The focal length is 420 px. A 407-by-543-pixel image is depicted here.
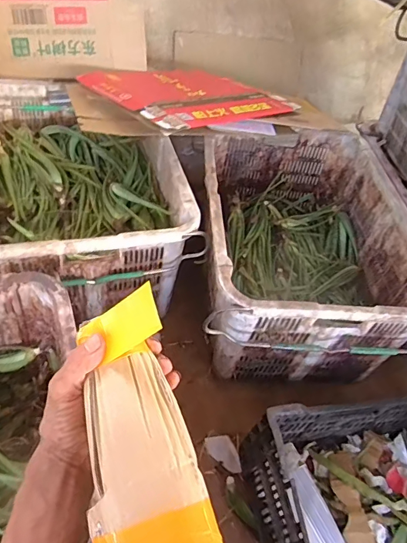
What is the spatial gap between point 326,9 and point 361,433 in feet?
4.38

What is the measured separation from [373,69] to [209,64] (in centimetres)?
67.0

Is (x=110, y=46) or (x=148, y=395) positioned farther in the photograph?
(x=110, y=46)

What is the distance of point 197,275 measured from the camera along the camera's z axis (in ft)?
3.70

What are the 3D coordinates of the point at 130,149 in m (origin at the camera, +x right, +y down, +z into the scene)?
(-0.204, -0.340, 1.164)

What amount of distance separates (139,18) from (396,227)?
0.85 m

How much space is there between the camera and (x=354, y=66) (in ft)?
5.29

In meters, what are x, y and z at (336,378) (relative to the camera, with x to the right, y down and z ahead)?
(0.323, 0.260, 1.023)

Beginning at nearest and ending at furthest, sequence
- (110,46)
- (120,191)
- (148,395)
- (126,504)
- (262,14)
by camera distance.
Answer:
1. (126,504)
2. (148,395)
3. (120,191)
4. (110,46)
5. (262,14)

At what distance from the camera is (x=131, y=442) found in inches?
12.32

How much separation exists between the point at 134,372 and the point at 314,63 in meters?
1.47

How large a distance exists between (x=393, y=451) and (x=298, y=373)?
0.25 meters

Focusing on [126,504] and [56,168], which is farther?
[56,168]

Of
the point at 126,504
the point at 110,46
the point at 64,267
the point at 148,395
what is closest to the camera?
the point at 126,504

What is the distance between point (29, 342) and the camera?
0.79 metres

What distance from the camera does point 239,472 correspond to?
85.4cm

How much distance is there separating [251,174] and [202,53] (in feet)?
1.61

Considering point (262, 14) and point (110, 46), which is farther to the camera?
point (262, 14)

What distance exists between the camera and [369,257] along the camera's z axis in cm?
111.5

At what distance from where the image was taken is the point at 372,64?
164.5cm

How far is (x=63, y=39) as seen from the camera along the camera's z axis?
1.11 m

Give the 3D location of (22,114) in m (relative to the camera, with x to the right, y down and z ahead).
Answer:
(-0.505, -0.437, 1.153)

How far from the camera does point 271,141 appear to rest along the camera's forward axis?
4.065 feet
